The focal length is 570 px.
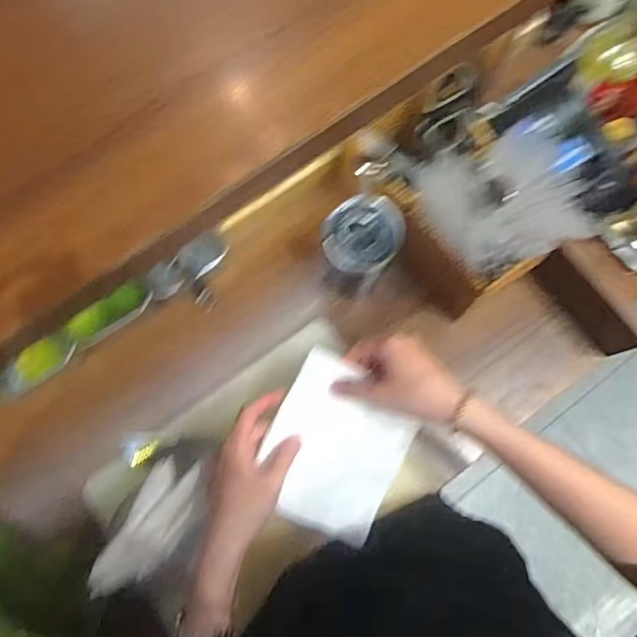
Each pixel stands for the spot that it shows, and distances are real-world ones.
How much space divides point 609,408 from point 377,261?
1.23 m

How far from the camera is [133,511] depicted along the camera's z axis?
564 millimetres

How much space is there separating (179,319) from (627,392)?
1.32 meters

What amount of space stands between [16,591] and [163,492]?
0.21 m

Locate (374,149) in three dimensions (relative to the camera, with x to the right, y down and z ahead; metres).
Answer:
(0.064, -0.194, 0.651)

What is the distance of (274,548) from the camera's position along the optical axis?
649 millimetres

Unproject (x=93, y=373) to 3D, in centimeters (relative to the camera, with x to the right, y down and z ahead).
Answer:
(-29.7, 7.2, 74.7)

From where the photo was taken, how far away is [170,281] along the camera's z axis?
0.68 meters

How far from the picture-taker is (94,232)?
390mm

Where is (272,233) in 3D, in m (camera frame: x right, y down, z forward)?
(-0.060, -0.110, 0.737)

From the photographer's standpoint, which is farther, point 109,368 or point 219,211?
point 109,368

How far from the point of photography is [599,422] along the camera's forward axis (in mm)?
1539

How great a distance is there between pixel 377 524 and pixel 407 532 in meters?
0.03

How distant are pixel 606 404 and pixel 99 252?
4.968ft

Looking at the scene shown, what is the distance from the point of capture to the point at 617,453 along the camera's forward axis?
1.52 meters

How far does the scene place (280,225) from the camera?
0.74m

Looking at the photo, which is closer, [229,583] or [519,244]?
[229,583]

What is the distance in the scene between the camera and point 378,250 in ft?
1.96

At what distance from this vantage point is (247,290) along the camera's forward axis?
0.76 metres

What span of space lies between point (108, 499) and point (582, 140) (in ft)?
2.37

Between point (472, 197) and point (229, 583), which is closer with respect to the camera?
point (229, 583)

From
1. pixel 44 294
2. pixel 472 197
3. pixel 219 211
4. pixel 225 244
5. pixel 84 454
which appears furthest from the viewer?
pixel 84 454

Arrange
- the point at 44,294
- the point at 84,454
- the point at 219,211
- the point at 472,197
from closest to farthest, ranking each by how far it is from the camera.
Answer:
the point at 44,294
the point at 219,211
the point at 472,197
the point at 84,454
